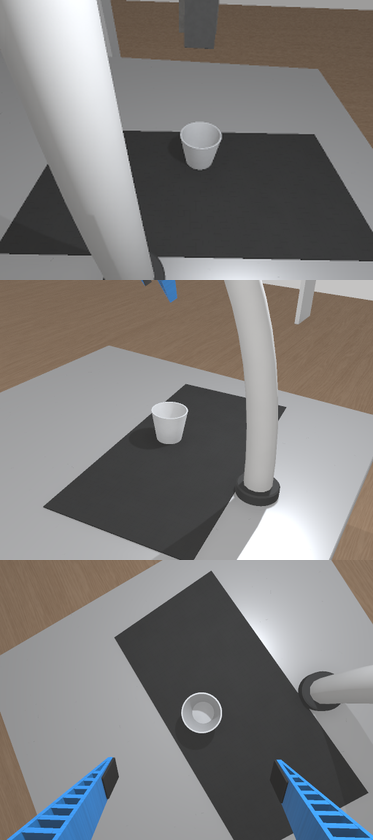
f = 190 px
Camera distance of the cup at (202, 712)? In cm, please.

Roughly 47.6 centimetres

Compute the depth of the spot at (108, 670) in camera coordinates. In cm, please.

Roughly 52.4 centimetres

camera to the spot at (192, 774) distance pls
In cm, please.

Roughly 47.6 centimetres

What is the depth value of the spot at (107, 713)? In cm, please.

Roughly 51.7 centimetres

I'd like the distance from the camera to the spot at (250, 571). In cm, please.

Roughly 48.8 centimetres

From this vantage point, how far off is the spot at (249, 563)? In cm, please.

Roughly 49.0 centimetres

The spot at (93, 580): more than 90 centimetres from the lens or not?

Yes

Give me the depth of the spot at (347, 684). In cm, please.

Roughly 30.6 centimetres

